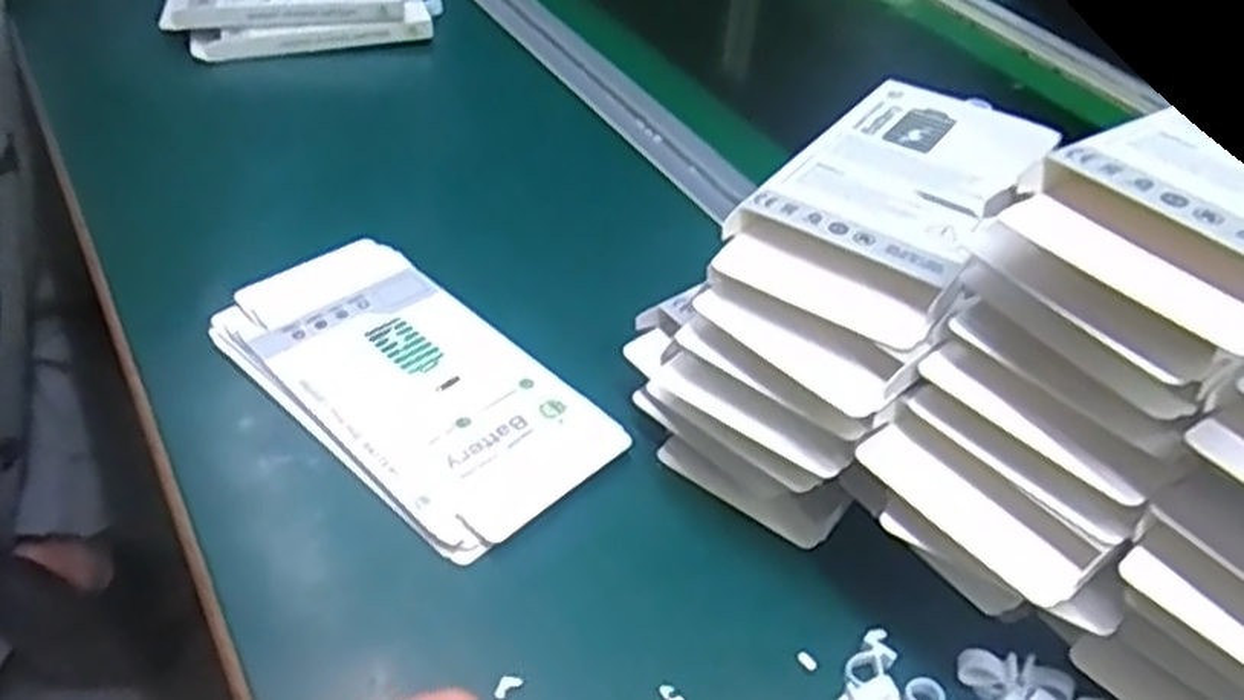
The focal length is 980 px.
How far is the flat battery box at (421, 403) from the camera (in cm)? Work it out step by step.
Endpoints: (286, 268), (548, 509)
Real size ~ 15.4 cm
Size in the image = sqrt((548 - 286)**2 + (509 - 268)**2) = 356 px
Depth = focal length * real size / size in the image = 980 * 15.4 / 356 = 42.4 cm
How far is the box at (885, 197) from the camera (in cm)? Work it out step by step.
Endpoints: (713, 265), (1059, 134)
Real size ~ 14.0 cm
Size in the image = sqrt((1059 - 713)**2 + (265 - 134)**2) = 370 px
Depth = focal length * real size / size in the image = 980 * 14.0 / 370 = 37.1 cm
